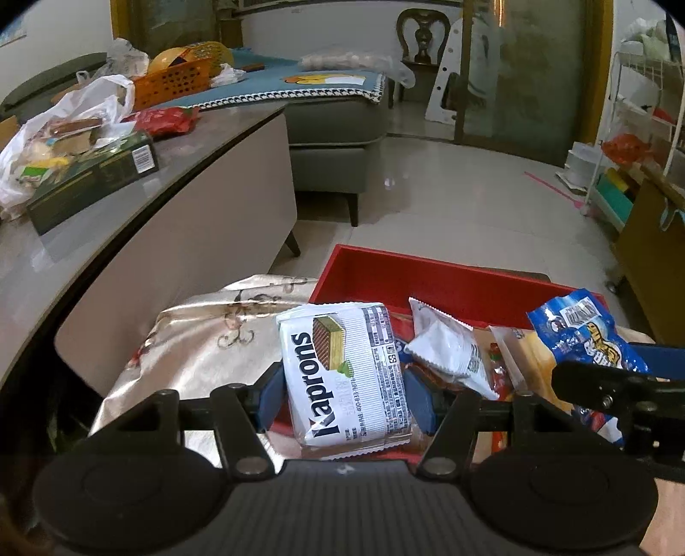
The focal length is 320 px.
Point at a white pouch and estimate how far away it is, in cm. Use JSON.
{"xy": [343, 377], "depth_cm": 13.9}
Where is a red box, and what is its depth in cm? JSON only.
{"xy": [481, 298], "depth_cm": 29.0}
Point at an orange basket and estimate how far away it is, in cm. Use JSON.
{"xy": [186, 78], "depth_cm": 72.7}
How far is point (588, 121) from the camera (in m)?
1.092
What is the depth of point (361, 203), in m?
1.024
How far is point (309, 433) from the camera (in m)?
0.129
